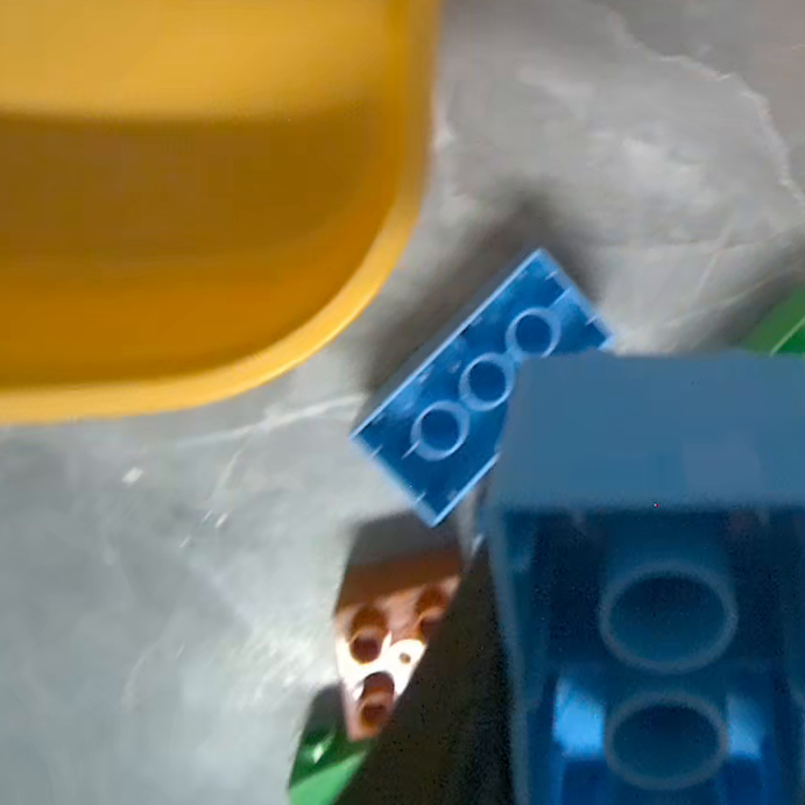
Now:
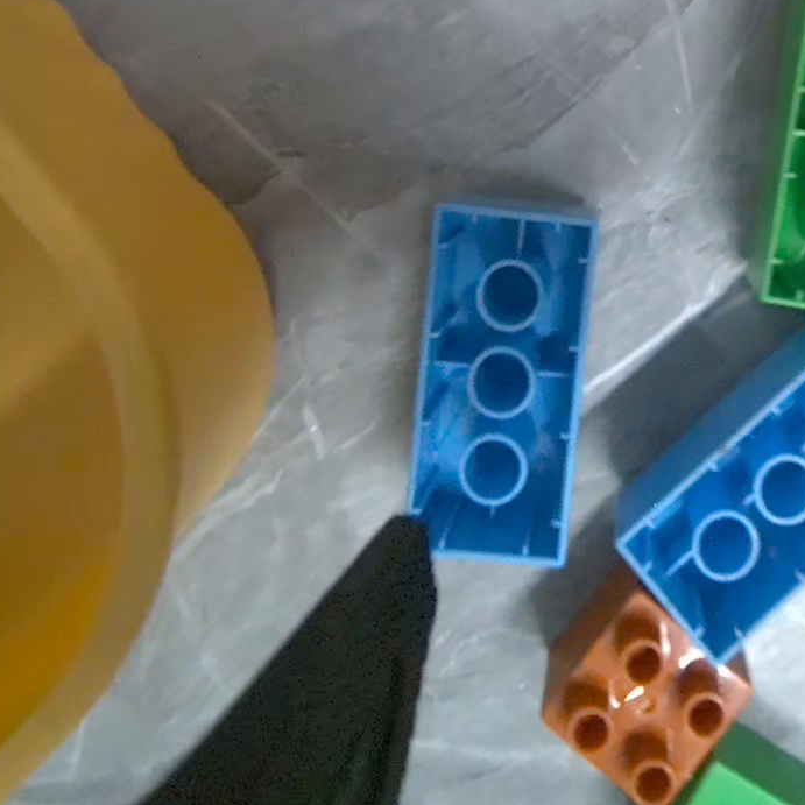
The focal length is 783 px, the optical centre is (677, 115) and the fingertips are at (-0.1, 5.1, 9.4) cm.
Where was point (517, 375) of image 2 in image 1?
[496, 384]
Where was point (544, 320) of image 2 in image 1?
[534, 363]
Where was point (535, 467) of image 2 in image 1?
[463, 450]
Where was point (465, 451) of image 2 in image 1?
[434, 405]
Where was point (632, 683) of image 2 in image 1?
[409, 636]
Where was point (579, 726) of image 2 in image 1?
[358, 640]
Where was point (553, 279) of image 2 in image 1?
[557, 343]
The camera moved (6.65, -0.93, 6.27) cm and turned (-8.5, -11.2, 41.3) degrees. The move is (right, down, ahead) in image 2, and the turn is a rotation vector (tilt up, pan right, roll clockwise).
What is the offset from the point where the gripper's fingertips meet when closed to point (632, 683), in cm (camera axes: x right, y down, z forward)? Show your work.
Same point in image 1: (409, 636)
Lens distortion: small, but non-square pixels can throw off triangulation
Depth by eye ≈ 15.7 cm
Right of the camera ≈ -0.9 cm
Down from the camera ≈ 10.7 cm
Offset = (right, down, depth) - fingertips = (-0.9, 10.7, 15.7) - (-0.1, 5.1, 9.4) = (-0.8, 5.6, 6.3) cm
Is that point where the fingertips would close? no
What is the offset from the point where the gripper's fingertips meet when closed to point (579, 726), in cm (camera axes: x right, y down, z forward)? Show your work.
Same point in image 1: (358, 640)
Lens distortion: small, but non-square pixels can throw off triangulation
Depth by eye ≈ 15.9 cm
Right of the camera ≈ -2.0 cm
Down from the camera ≈ 11.6 cm
Offset = (right, down, depth) - fingertips = (-2.0, 11.6, 15.9) - (-0.1, 5.1, 9.4) = (-1.9, 6.5, 6.5) cm
Is that point where the fingertips would close? no
